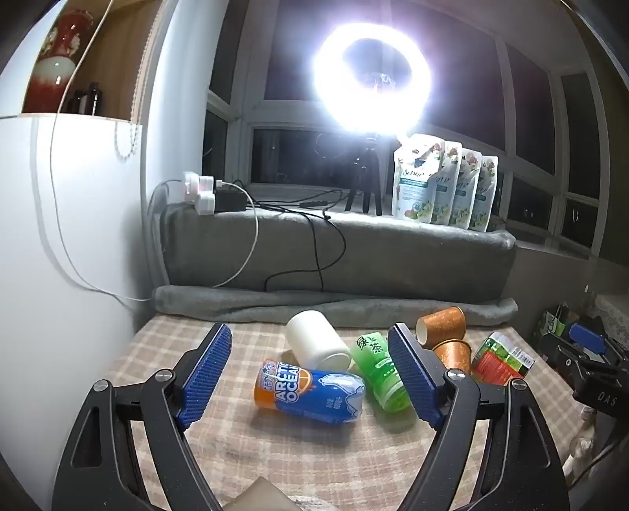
From the lens, the blue Arctic Ocean can at (311,393) is about 24cm away.
The estimated depth of the point at (219,128) from the camera is 94cm.
In the comparison between the white cup at (315,338) and the point at (272,310), the closer to the camera is the white cup at (315,338).
